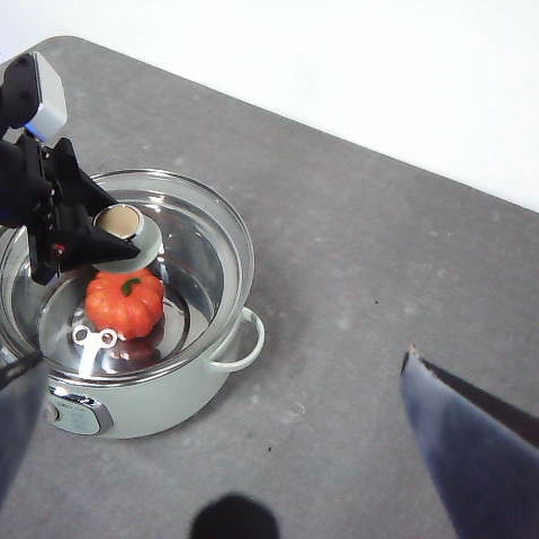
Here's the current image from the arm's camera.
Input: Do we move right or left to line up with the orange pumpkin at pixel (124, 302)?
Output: Left
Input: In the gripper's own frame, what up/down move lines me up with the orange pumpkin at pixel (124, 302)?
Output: Down 14.2 cm
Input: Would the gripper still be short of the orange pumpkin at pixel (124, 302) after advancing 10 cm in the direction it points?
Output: Yes
